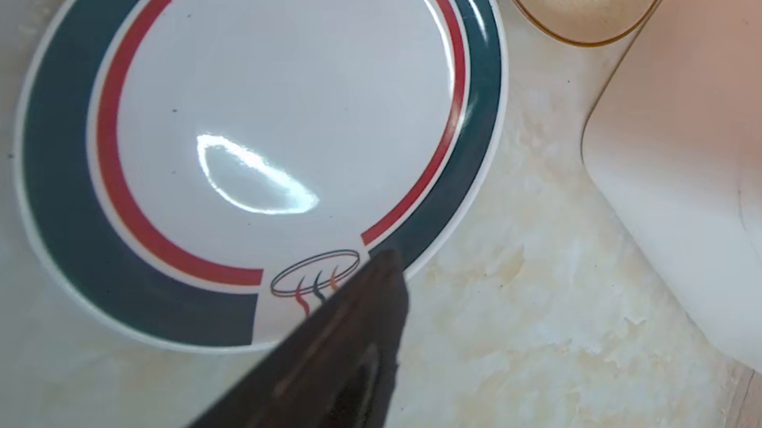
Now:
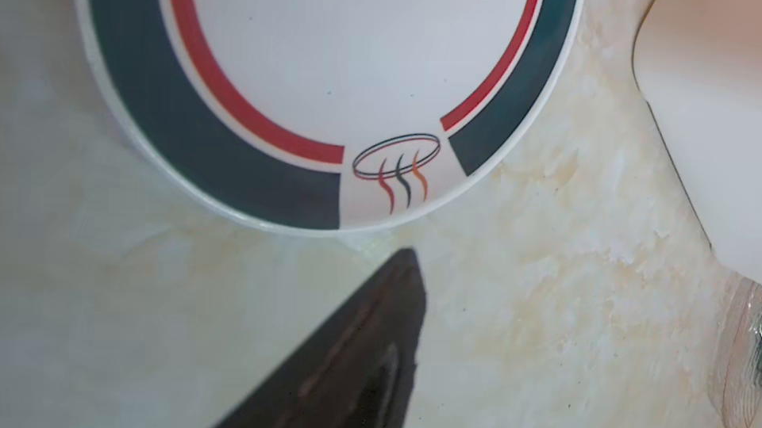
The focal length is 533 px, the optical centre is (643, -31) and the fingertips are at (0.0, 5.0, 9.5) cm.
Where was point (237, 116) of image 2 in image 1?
[159, 254]
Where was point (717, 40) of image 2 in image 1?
[648, 133]
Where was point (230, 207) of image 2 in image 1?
[145, 334]
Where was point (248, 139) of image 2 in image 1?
[168, 272]
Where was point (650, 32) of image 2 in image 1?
[597, 125]
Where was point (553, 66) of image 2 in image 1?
[475, 177]
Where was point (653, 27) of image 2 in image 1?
[600, 119]
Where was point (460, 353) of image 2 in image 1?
out of view
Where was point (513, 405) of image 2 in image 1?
out of view
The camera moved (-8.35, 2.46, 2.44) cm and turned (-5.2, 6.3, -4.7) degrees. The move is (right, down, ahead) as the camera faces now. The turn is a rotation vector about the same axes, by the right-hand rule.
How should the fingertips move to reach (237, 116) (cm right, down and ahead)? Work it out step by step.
Same point in image 1: (159, 254)
Lens distortion: small
Corrected for the turn = (159, 254) rotated by (5.2, -6.3, 4.7) degrees = (42, 178)
Parallax in x = 42 − 237 = -195 px
Pixels from centre = 42 − 643 = -601 px
Depth = (focal length × move right − pixels from centre × move ahead) / parallax = (533 × (-8.35) − (-601) × 2.44) / (-195) = (-4450.55 − (-1466.44)) / (-195) = -2984.11 / (-195) = 15.3 cm
Right of the camera ≈ -11.7 cm
Down from the camera ≈ 4.0 cm
From the fingertips = (right, down, depth) − fingertips = (-11.7, 4.0, 15.3) − (0.0, 5.0, 9.5) = (-11.7, -1.0, 5.8) cm
Between the fingers? no
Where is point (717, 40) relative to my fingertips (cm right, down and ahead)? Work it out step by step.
Same point in image 1: (648, 133)
Lens distortion: small
Corrected for the turn = (648, 133) rotated by (5.2, -6.3, 4.7) degrees = (578, 80)
Parallax in x = 578 − 717 = -139 px
Pixels from centre = 578 − 643 = -65 px
Depth = (focal length × move right − pixels from centre × move ahead) / parallax = (533 × (-8.35) − (-65) × 2.44) / (-139) = (-4450.55 − (-158.6)) / (-139) = -4291.95 / (-139) = 30.9 cm
Right of the camera ≈ 4.3 cm
Down from the camera ≈ 3.9 cm
From the fingertips = (right, down, depth) − fingertips = (4.3, 3.9, 30.9) − (0.0, 5.0, 9.5) = (4.3, -1.1, 21.4) cm
Between the fingers? no
